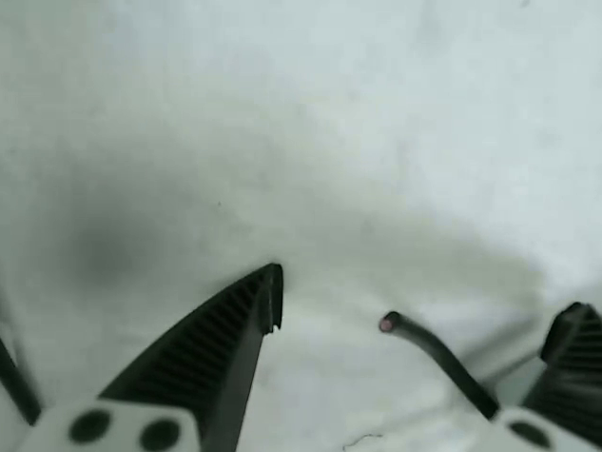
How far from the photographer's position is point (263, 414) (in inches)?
5.65

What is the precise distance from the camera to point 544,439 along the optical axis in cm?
7.0

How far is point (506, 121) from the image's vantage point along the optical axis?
104 millimetres

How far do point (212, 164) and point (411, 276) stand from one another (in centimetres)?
6.3

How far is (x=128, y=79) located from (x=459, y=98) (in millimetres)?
81

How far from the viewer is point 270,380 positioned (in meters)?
0.137

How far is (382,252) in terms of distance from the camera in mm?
120

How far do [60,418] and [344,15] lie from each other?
98 mm

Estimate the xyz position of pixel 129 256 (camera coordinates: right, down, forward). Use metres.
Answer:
(-0.051, 0.009, 0.128)

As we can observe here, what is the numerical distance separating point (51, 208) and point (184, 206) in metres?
0.040

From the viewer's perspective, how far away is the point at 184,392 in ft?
0.274

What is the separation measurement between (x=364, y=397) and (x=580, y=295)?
0.223 ft

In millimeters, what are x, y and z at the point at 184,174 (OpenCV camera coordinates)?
(-32, -14, 116)

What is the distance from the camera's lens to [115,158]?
0.116 metres

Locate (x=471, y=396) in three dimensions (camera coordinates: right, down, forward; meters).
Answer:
(0.051, 0.051, 0.132)

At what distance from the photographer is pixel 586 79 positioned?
98 mm

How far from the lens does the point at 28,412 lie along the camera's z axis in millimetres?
154

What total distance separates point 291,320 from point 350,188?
0.044 metres
